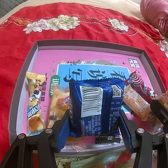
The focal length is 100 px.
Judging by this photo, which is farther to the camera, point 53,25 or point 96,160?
point 53,25

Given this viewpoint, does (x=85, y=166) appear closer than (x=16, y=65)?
Yes

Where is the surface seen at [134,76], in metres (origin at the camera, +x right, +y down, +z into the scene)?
(0.106, -0.017, 0.191)

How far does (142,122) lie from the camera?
0.508 ft

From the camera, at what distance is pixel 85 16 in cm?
33.9

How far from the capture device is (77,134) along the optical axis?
0.321 ft

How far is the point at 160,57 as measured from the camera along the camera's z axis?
288 millimetres

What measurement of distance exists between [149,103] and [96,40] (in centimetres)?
21.8

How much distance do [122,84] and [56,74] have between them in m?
0.138

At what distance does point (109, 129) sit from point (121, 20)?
1.566 feet

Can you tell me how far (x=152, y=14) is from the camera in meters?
0.419

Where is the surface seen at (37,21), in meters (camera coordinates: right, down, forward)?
(-0.188, -0.240, 0.298)

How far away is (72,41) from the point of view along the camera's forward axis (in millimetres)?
222

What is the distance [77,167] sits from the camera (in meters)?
0.095

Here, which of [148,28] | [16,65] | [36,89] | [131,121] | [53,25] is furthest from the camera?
[148,28]

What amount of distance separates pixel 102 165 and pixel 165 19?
81.7cm

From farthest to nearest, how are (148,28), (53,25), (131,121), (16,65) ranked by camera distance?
(148,28) > (53,25) > (16,65) > (131,121)

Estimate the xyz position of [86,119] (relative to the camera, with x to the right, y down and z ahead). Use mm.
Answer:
(2, 35, 92)

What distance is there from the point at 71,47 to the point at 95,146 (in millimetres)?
217

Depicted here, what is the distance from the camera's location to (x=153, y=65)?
0.211 meters

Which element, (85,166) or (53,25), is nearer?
(85,166)

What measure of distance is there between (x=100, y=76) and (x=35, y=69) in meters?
0.143

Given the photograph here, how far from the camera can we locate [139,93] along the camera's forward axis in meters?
0.183
